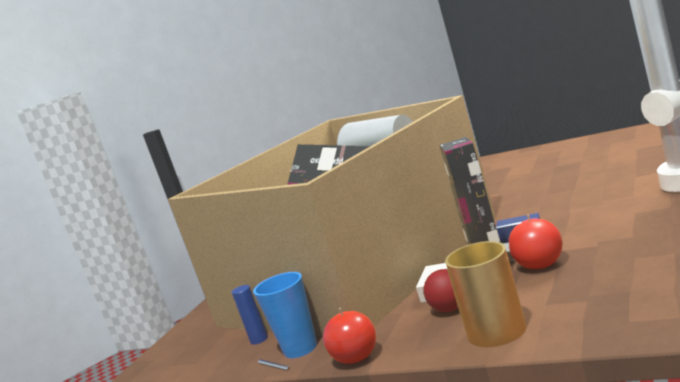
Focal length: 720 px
Of the two, the cup at (288, 313) and the spot at pixel (573, 151), the one nearest the camera is the cup at (288, 313).
Of the two, the spot at pixel (652, 100) and the mug at (486, 294), the one nearest the camera is the mug at (486, 294).
Of the two, the spot at pixel (656, 158) and the box at (469, 191), the one nearest the camera is the box at (469, 191).
Of the two, the spot at pixel (335, 277) and the spot at pixel (495, 265), the one nearest the camera is the spot at pixel (495, 265).
The distance between the camera and the cylinder at (250, 314) comes out to 101.8 cm.
